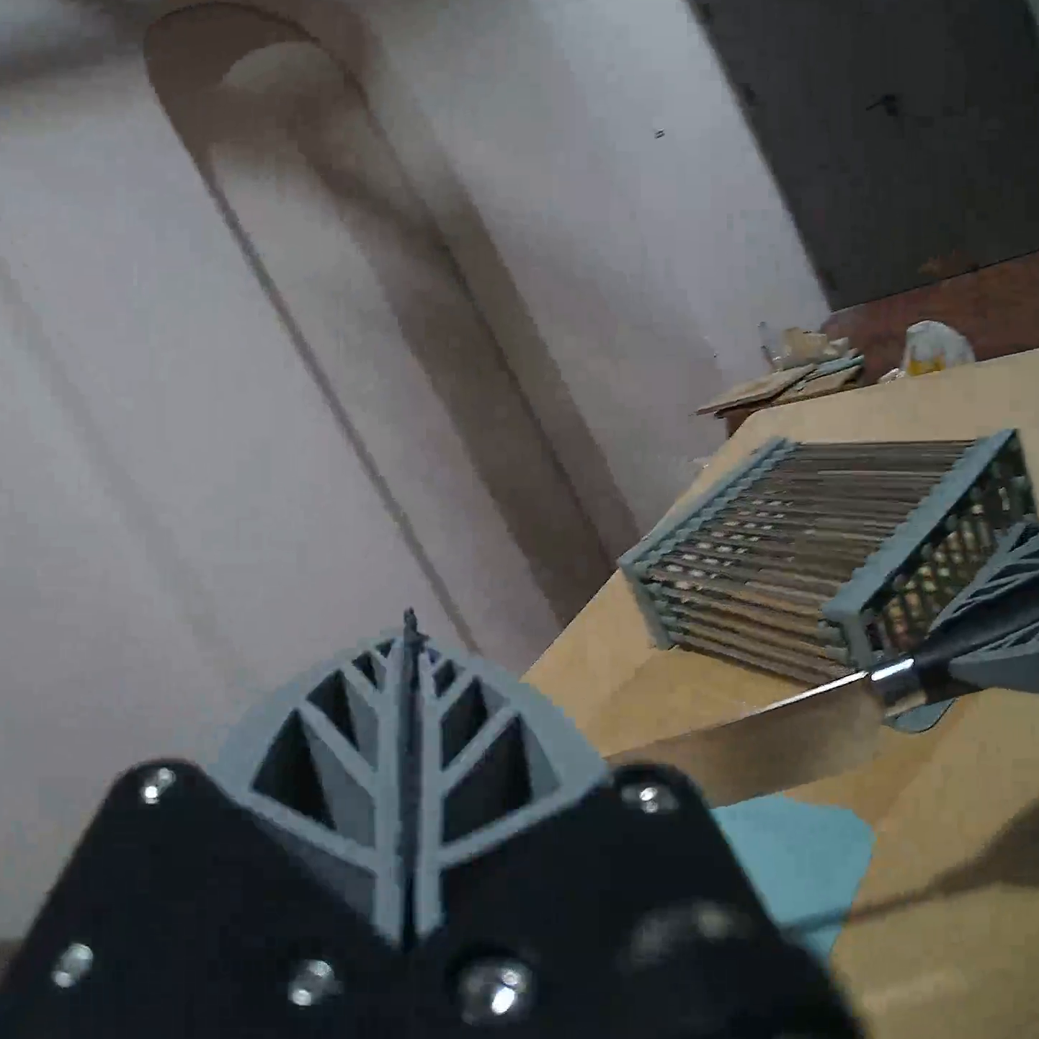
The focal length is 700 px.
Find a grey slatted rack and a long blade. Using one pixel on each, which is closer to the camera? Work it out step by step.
Grey slatted rack: pixel (831, 547), depth ≈ 45.2 cm
Long blade: pixel (798, 699), depth ≈ 23.1 cm
Depths: 23.1 < 45.2
Closer: long blade
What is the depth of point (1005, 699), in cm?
35.4
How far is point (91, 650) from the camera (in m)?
1.459
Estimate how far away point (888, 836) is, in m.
0.325
